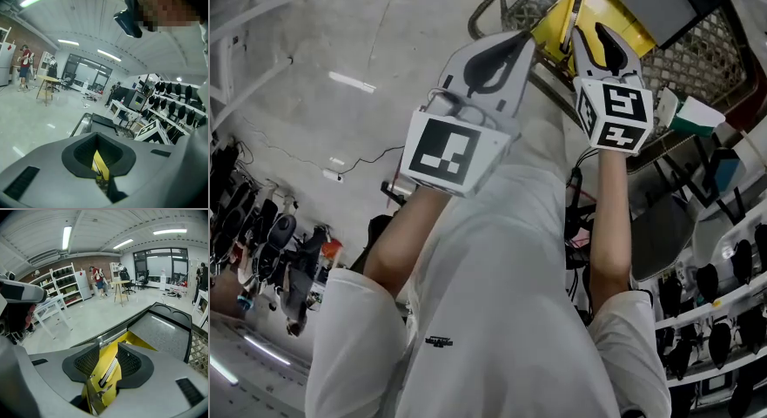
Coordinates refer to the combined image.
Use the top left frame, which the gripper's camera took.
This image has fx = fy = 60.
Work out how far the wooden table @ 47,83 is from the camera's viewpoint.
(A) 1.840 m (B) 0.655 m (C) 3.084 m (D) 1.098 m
D
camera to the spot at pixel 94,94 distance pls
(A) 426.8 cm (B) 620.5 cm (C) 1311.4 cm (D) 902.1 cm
A
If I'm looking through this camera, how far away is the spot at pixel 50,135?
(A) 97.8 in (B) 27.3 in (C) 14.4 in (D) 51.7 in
B
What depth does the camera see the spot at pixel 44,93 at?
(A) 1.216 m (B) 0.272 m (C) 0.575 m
A
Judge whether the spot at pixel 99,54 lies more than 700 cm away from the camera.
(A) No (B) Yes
A
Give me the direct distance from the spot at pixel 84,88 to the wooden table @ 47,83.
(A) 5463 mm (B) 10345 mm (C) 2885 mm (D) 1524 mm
C
